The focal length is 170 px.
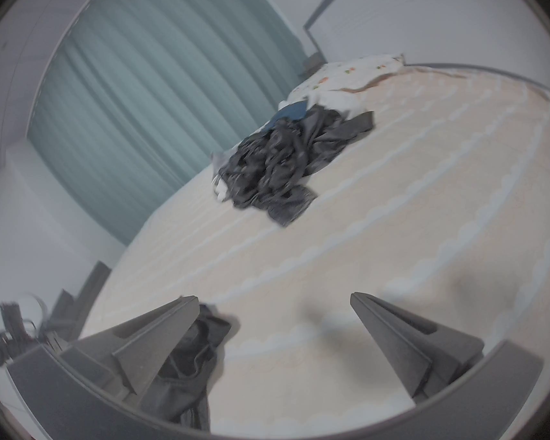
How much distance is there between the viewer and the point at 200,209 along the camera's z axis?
468mm

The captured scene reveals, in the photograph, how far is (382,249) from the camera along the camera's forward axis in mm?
146

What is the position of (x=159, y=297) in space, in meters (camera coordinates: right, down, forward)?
(-0.215, 0.147, 0.257)

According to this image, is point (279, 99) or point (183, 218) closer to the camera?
point (183, 218)

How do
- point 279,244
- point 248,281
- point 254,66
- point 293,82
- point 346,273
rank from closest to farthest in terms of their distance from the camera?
1. point 346,273
2. point 248,281
3. point 279,244
4. point 254,66
5. point 293,82

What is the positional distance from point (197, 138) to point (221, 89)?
0.513 m

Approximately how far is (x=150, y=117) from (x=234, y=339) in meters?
1.922

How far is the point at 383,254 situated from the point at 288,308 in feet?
0.344

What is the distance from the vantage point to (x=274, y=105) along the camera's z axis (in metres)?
1.278

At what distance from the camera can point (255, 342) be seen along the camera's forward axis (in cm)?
13.9

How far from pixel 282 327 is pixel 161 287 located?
0.272 meters

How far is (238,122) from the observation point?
1.355 m

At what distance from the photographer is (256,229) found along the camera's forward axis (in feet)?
0.875

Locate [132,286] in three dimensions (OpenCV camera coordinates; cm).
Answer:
(-37.7, 18.2, 34.1)

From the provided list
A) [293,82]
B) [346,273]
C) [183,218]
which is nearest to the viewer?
[346,273]

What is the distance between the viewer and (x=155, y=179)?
1.629m

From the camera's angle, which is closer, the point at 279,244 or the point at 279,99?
the point at 279,244

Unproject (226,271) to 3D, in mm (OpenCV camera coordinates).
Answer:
(-70, 74, 230)

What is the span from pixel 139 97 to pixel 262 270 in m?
1.956

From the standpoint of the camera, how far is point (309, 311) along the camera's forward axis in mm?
140

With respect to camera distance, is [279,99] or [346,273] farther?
[279,99]

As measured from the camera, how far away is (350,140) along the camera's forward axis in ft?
1.042

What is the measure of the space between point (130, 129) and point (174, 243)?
70.06 inches
